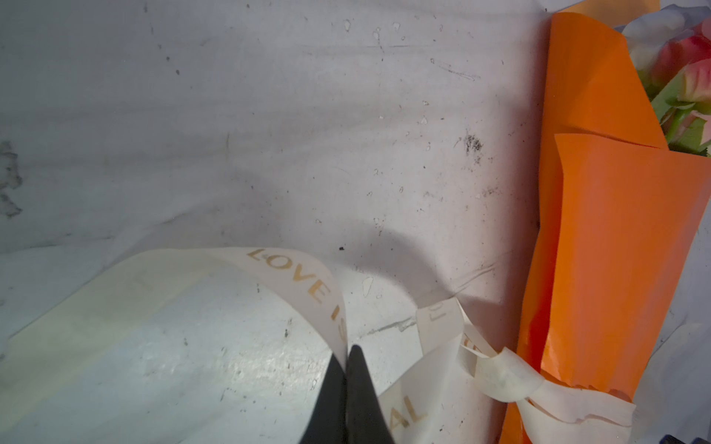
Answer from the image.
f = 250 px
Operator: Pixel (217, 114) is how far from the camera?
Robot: 4.7 in
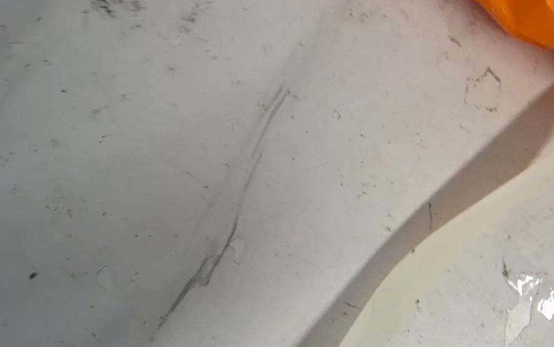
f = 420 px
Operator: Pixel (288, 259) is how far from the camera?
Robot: 7.9 in
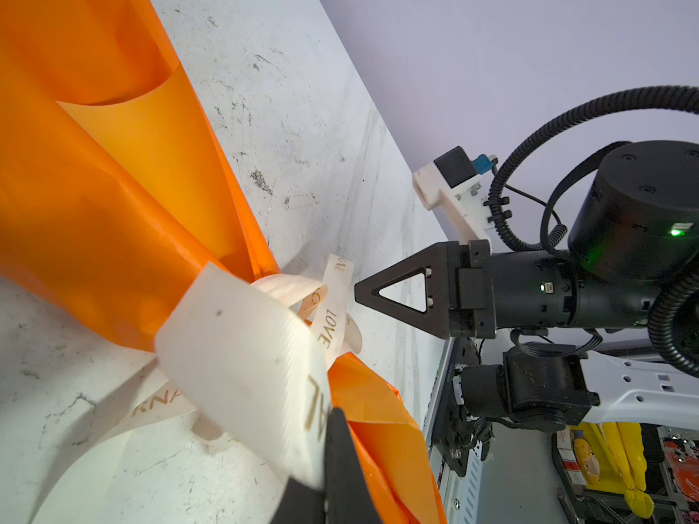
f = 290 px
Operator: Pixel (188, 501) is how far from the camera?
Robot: 6.8 in
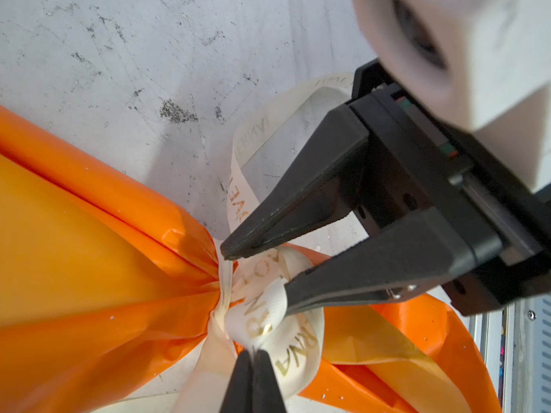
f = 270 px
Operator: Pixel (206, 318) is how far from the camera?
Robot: 5.7 in
